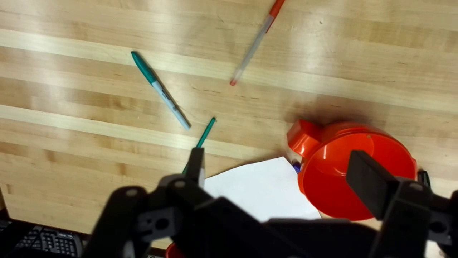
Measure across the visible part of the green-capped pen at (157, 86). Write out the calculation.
Physical size ≈ 14.6 cm
Edges: (132, 51), (188, 129)
Apparent size = √((188 − 132)² + (129 − 51)²) = 96 px
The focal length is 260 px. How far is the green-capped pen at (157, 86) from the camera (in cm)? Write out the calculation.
Depth = focal length × physical size / apparent size = 260 × 14.6 / 96 = 39.5 cm
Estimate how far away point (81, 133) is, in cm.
47.0
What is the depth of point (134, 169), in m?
0.488
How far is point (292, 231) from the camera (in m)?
0.088
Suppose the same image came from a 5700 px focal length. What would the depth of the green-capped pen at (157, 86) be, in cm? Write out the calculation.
Depth = focal length × physical size / apparent size = 5700 × 14.6 / 96 = 866.9 cm
